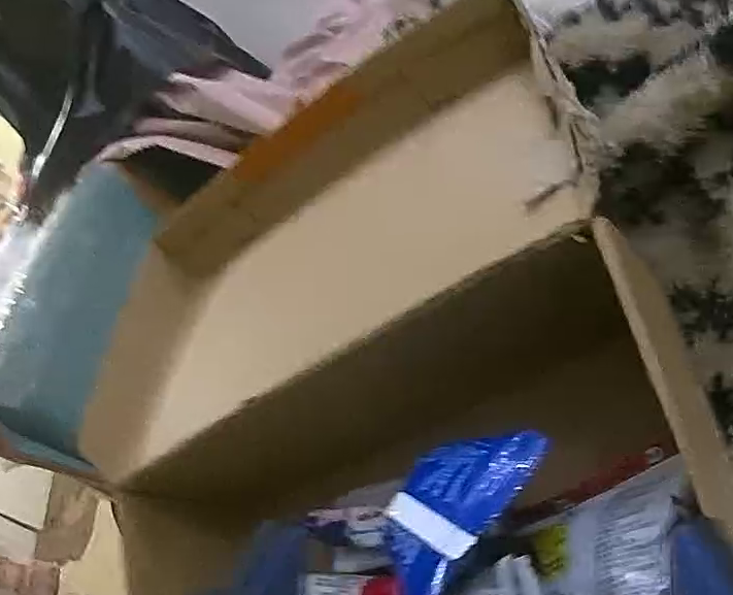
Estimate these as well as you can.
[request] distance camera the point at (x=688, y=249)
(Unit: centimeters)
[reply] Roughly 24.2 centimeters.
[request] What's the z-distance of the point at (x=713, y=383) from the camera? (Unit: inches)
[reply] The camera is 9.1 inches from the point at (x=713, y=383).
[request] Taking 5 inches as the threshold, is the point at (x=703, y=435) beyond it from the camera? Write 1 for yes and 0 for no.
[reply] 1
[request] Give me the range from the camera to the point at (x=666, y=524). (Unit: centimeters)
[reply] Close to 17.7 centimeters.
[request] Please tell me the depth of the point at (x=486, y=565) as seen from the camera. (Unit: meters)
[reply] It's about 0.193 meters away.
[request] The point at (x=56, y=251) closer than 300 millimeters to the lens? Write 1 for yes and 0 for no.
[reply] 0
